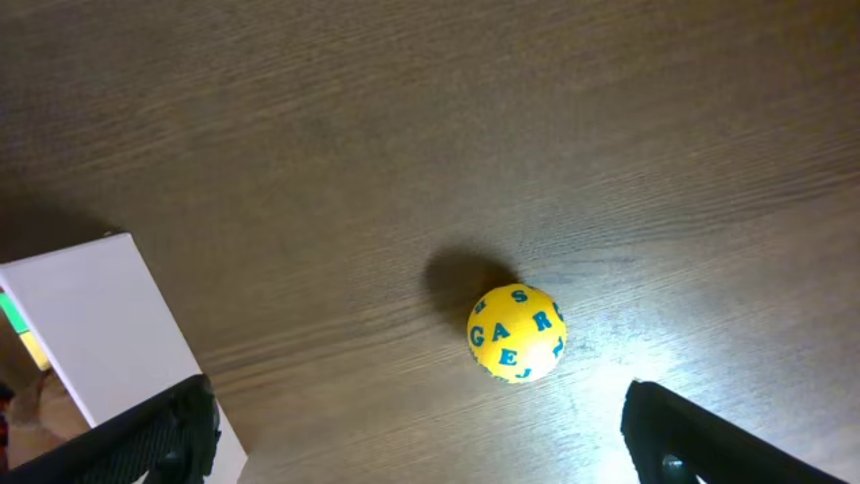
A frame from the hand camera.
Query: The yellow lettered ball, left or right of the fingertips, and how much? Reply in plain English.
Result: Looks like 5.5 cm right.
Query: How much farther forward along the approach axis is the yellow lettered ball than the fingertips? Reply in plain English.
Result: The yellow lettered ball is 14.8 cm ahead.
